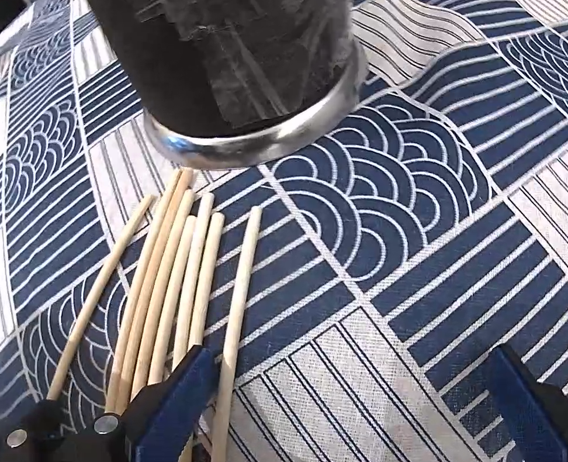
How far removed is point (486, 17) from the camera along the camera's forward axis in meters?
0.174

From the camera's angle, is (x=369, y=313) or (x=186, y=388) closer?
(x=186, y=388)

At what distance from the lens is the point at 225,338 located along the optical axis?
0.393ft

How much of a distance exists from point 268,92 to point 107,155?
0.330 feet

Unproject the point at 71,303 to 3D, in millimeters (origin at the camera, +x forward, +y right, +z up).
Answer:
(140, -98, -30)

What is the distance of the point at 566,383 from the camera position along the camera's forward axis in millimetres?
90

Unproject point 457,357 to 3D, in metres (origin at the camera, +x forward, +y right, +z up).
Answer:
(0.104, 0.057, -0.042)

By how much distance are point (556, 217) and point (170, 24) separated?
0.158 m

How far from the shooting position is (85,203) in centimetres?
16.1

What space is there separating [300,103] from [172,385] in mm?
110

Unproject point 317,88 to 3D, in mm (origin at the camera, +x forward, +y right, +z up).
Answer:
(137, 12, 58)

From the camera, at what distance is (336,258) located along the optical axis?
0.126 m

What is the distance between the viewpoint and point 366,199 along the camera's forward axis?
0.439 feet

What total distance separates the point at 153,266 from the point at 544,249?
6.06 inches

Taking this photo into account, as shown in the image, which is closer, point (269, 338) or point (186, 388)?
point (186, 388)

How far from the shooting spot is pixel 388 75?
0.526 feet

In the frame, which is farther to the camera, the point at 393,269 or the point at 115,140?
the point at 115,140

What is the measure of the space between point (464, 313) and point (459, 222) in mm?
35

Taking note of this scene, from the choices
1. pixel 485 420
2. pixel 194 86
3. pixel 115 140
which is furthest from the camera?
pixel 115 140

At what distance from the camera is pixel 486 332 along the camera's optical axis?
0.105 m

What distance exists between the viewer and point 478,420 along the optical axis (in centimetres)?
9.4

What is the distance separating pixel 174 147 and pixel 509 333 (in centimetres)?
15.8

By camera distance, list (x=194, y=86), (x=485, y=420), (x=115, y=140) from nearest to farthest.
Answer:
1. (x=485, y=420)
2. (x=194, y=86)
3. (x=115, y=140)
